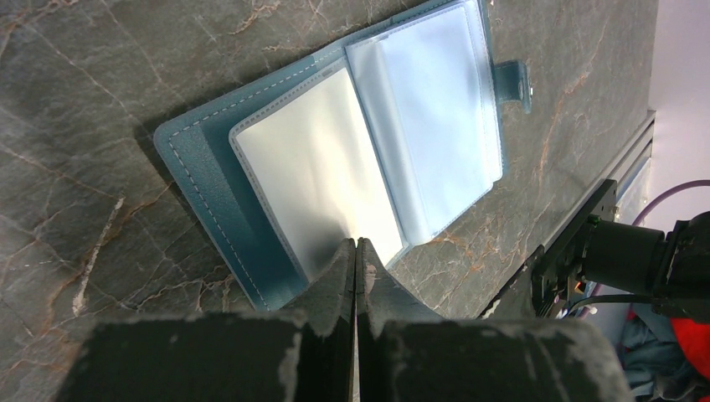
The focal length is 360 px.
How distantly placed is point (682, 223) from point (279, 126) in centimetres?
37.3

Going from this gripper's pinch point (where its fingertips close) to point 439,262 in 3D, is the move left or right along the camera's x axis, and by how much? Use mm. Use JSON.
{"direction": "right", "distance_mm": 48}

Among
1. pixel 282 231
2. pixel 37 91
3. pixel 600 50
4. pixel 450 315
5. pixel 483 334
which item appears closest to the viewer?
pixel 483 334

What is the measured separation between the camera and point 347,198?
0.148m

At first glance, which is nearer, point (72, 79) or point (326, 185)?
point (72, 79)

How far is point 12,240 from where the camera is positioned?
85 mm

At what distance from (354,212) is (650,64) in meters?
0.521

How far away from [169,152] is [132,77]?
0.069 ft

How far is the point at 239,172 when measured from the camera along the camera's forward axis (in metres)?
0.117

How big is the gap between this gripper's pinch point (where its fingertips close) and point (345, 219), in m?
0.012

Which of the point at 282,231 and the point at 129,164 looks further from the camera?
the point at 282,231

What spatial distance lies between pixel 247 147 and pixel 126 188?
0.036 m

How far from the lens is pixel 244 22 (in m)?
0.113

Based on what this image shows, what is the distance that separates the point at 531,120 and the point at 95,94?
0.831 feet

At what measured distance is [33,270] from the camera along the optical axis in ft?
0.291

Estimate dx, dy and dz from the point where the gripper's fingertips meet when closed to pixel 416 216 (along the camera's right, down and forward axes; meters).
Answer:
(0.028, -0.012, 0.020)

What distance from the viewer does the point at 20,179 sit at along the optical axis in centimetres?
8.5

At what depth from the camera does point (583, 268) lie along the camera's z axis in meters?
0.349

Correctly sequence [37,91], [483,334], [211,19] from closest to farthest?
[483,334] → [37,91] → [211,19]

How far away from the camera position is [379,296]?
0.086 metres

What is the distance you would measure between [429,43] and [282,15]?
0.203ft

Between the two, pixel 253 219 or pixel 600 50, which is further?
pixel 600 50

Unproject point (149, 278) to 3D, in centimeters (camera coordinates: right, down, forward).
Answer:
(-6.3, 2.3, 10.7)

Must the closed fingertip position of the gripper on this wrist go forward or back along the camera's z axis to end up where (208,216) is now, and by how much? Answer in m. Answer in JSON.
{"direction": "back", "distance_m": 0.036}

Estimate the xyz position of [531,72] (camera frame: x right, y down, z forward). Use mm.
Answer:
(117, -89, 246)

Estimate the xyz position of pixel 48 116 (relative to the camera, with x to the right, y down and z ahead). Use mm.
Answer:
(-75, -20, 86)

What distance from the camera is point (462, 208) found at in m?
0.188
